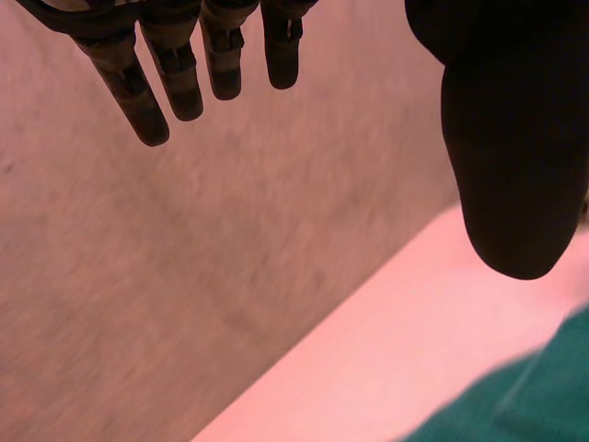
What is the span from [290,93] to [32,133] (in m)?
0.486

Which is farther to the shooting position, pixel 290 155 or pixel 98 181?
pixel 290 155

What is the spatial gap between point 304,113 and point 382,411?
2.026 feet

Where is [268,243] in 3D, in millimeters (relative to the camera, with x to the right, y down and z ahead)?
(-52, 37, 698)

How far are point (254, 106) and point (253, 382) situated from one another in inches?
20.96

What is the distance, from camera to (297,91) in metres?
0.807

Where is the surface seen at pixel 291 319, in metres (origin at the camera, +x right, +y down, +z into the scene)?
(-0.008, 0.184, 0.692)

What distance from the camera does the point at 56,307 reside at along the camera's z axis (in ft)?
1.682

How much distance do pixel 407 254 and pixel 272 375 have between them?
15.79 inches

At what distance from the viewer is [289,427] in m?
0.447

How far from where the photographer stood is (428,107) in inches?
40.61

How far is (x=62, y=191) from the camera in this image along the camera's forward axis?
543mm

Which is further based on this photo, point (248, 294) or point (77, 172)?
point (248, 294)

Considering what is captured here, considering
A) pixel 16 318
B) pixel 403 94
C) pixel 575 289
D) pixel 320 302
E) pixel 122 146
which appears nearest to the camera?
pixel 575 289

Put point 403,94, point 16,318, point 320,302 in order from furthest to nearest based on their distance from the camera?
point 403,94
point 320,302
point 16,318

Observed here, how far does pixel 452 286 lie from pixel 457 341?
145 mm

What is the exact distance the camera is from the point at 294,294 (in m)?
0.705

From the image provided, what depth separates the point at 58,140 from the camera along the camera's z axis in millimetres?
555

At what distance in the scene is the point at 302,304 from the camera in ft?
2.328

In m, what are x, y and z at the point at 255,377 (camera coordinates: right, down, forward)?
(-0.071, 0.270, 0.636)

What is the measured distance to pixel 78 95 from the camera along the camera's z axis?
22.89 inches

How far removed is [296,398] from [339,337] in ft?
0.461

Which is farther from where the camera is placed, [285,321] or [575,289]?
[285,321]
